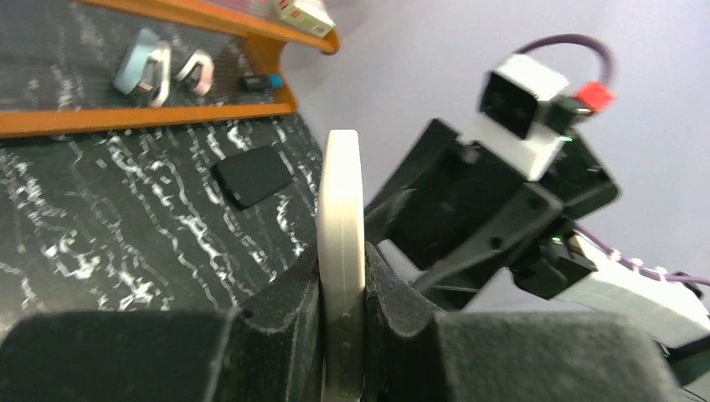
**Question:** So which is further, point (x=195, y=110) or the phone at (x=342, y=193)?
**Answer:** point (x=195, y=110)

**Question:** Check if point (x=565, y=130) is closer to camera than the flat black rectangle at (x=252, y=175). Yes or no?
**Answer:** yes

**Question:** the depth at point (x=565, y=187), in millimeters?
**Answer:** 281 mm

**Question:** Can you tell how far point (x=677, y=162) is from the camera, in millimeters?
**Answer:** 591 mm

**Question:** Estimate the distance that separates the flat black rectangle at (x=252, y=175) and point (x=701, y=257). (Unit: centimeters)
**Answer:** 77.4 cm

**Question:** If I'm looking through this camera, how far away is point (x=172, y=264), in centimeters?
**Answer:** 38.8 cm

